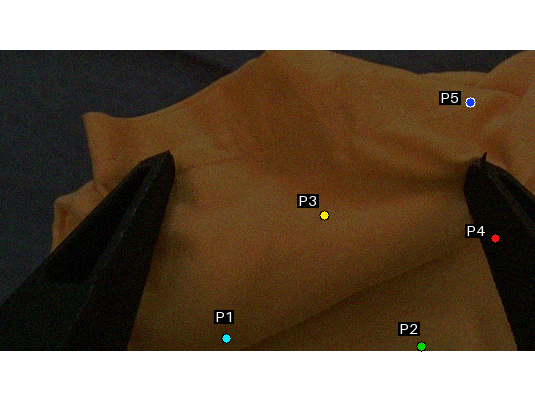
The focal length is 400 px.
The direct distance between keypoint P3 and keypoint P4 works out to 47 mm.
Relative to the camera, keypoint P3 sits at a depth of 122 mm.
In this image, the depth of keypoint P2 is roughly 135 mm.
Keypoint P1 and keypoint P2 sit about 68 mm from each other.
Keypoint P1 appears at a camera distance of 118 mm.
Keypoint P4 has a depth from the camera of 101 mm.
